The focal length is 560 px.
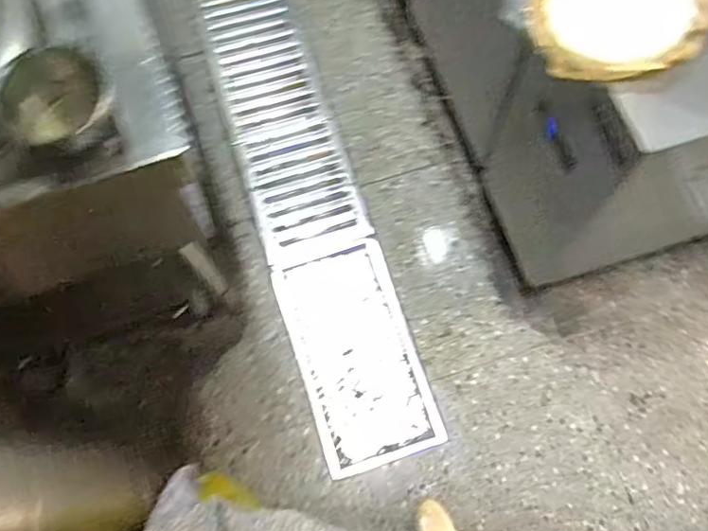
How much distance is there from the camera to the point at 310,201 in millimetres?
1535

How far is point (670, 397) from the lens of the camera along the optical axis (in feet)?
4.18

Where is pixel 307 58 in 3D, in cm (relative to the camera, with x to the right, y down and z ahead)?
(-13.6, -61.0, 170.8)

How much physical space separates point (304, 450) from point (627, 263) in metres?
0.91

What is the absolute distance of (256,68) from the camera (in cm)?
170.1

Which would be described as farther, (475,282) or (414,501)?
(475,282)

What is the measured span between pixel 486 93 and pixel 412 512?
95.1 centimetres

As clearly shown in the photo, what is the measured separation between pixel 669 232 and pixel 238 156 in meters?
1.13

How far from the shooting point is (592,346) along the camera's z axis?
1.31 m

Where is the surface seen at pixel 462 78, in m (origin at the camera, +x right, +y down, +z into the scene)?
(0.260, -0.442, 1.350)

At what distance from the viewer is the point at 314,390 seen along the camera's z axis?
134.3 cm

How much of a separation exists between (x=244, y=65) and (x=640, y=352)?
134.7 centimetres

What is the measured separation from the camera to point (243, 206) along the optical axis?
1513mm

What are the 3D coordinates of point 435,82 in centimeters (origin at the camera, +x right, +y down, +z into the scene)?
(22.0, -48.2, 151.1)

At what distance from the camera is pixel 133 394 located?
1299 millimetres

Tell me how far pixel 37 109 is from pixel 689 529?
1.47 metres

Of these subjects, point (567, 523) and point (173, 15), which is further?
point (173, 15)

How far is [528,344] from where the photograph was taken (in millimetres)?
1341

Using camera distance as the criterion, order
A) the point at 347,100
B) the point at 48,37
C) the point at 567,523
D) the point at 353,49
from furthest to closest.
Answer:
1. the point at 353,49
2. the point at 347,100
3. the point at 567,523
4. the point at 48,37

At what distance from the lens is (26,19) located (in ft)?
2.79

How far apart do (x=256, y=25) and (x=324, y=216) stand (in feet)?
2.18

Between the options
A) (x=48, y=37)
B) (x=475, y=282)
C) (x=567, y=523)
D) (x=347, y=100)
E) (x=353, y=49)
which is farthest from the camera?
(x=353, y=49)

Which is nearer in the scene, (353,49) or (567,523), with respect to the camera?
(567,523)
